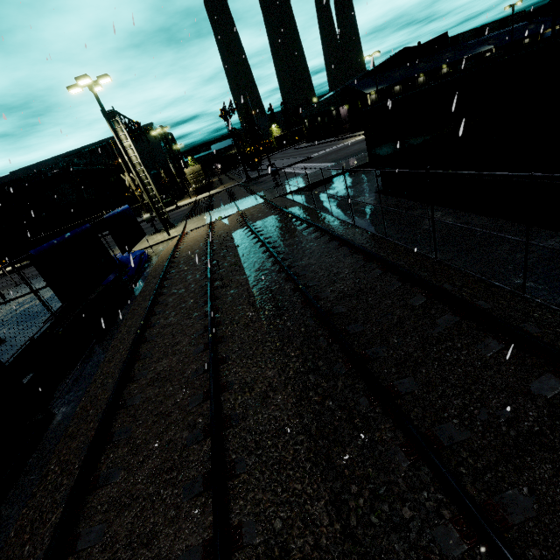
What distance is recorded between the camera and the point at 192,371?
5766mm

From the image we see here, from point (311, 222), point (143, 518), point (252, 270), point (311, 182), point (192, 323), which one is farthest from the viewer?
point (311, 182)

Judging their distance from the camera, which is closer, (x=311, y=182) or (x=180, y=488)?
(x=180, y=488)

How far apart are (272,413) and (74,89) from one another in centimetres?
2131

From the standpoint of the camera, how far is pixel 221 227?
17.8 m

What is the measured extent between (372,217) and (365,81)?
5151cm

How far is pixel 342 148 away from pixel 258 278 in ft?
118

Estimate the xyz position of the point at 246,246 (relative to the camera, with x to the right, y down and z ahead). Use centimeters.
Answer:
(-149, -149, 1237)

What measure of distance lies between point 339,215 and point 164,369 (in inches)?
367

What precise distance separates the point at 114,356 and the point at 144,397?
8.71ft

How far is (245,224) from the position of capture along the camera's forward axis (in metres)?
15.8

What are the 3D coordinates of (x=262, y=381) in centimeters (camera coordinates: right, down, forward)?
(-32, 180, 499)

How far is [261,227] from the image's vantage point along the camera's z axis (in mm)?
14242

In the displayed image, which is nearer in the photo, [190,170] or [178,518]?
[178,518]

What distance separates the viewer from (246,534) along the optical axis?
298cm

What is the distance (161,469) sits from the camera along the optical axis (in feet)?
13.2

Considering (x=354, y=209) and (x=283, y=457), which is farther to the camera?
(x=354, y=209)

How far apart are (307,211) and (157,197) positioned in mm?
13521

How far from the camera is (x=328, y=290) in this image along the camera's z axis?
268 inches

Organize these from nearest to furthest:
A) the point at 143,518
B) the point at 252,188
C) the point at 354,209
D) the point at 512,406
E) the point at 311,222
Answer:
1. the point at 512,406
2. the point at 143,518
3. the point at 311,222
4. the point at 354,209
5. the point at 252,188

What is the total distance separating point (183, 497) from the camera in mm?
3578

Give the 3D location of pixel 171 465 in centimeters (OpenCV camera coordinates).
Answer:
(-157, 268, 404)

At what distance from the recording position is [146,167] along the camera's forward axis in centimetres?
6606
